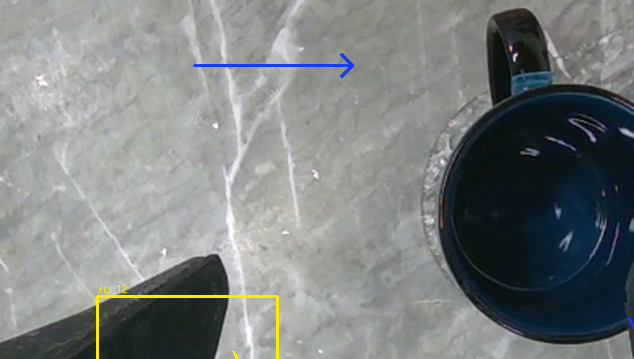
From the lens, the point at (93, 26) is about 34 centimetres away.
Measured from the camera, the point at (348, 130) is 33 centimetres away.
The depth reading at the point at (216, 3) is 34 centimetres.
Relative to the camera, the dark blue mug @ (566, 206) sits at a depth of 30 centimetres.
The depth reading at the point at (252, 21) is 33 centimetres.
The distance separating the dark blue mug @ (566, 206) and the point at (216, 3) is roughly 18 centimetres.
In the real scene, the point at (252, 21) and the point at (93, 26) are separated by 7 centimetres, point to point.
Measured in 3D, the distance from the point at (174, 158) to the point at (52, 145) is 5 centimetres.
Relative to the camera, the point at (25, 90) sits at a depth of 34 centimetres.
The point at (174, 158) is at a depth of 34 centimetres.
